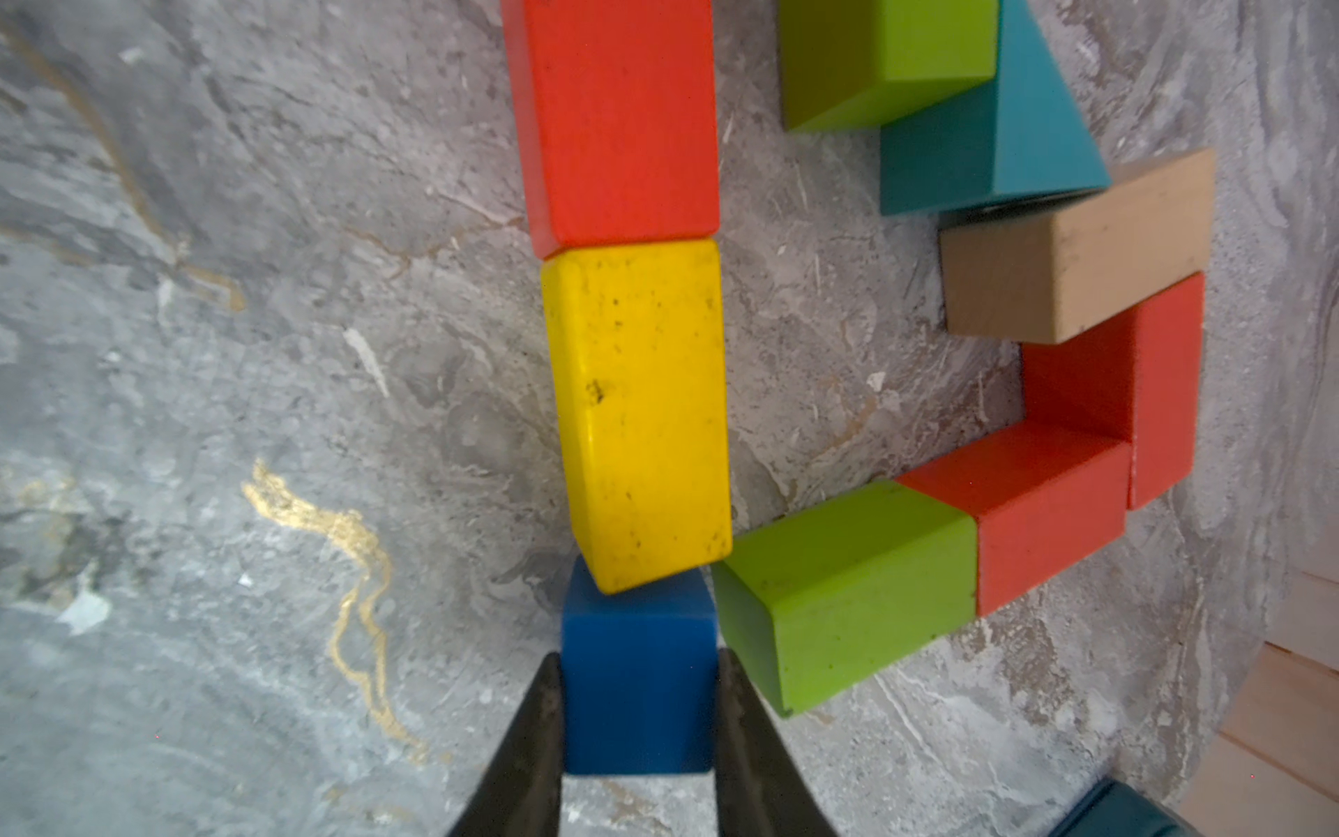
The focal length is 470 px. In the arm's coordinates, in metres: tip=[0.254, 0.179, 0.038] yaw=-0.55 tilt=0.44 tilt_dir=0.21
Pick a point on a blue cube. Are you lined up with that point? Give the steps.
Blue cube: pixel (639, 637)
Spot straight below the gripper: (645, 679)
Error right in the picture ≈ -0.003 m
Error up in the picture ≈ 0.013 m
Picture right, in the arm's axes = (cos(yaw), sin(yaw)) = (cos(-0.55), sin(-0.55)) = (0.853, -0.523)
Picture up, in the arm's axes = (-sin(yaw), cos(yaw)) = (0.523, 0.853)
Move = error right × picture right + error up × picture up = -0.003 × (0.853, -0.523) + 0.013 × (0.523, 0.853) = (0.004, 0.013) m
New position = tip + move = (0.254, 0.179) + (0.004, 0.013) = (0.258, 0.192) m
Length of the move = √(0.004² + 0.013²) = 0.014 m
Lined up (within 0.02 m)? 0.014 < 0.02, so yes
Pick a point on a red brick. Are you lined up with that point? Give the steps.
Red brick: pixel (1039, 480)
Spot straight below the gripper: (645, 679)
Error right in the picture ≈ 0.114 m
Error up in the picture ≈ 0.029 m
Picture right, in the arm's axes = (cos(yaw), sin(yaw)) = (cos(-0.55), sin(-0.55)) = (0.853, -0.523)
Picture up, in the arm's axes = (-sin(yaw), cos(yaw)) = (0.523, 0.853)
Move = error right × picture right + error up × picture up = 0.114 × (0.853, -0.523) + 0.029 × (0.523, 0.853) = (0.112, -0.035) m
New position = tip + move = (0.254, 0.179) + (0.112, -0.035) = (0.366, 0.144) m
Length of the move = √(0.112² + (-0.035)²) = 0.117 m
Lined up (within 0.02 m)? 0.117 ≥ 0.02, so no
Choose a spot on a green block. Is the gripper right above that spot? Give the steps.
Green block: pixel (848, 582)
Spot straight below the gripper: (645, 679)
Error right in the picture ≈ 0.050 m
Error up in the picture ≈ 0.012 m
Picture right, in the arm's axes = (cos(yaw), sin(yaw)) = (cos(-0.55), sin(-0.55)) = (0.853, -0.523)
Picture up, in the arm's axes = (-sin(yaw), cos(yaw)) = (0.523, 0.853)
Move = error right × picture right + error up × picture up = 0.050 × (0.853, -0.523) + 0.012 × (0.523, 0.853) = (0.049, -0.016) m
New position = tip + move = (0.254, 0.179) + (0.049, -0.016) = (0.303, 0.163) m
Length of the move = √(0.049² + (-0.016)²) = 0.052 m
Lined up (within 0.02 m)? 0.052 ≥ 0.02, so no
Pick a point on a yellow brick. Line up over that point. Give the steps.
Yellow brick: pixel (630, 300)
Spot straight below the gripper: (645, 679)
Error right in the picture ≈ -0.004 m
Error up in the picture ≈ 0.070 m
Picture right, in the arm's axes = (cos(yaw), sin(yaw)) = (cos(-0.55), sin(-0.55)) = (0.853, -0.523)
Picture up, in the arm's axes = (-sin(yaw), cos(yaw)) = (0.523, 0.853)
Move = error right × picture right + error up × picture up = -0.004 × (0.853, -0.523) + 0.070 × (0.523, 0.853) = (0.033, 0.062) m
New position = tip + move = (0.254, 0.179) + (0.033, 0.062) = (0.287, 0.241) m
Length of the move = √(0.033² + 0.062²) = 0.070 m
Already lined up (within 0.02 m)? 0.070 ≥ 0.02, so no
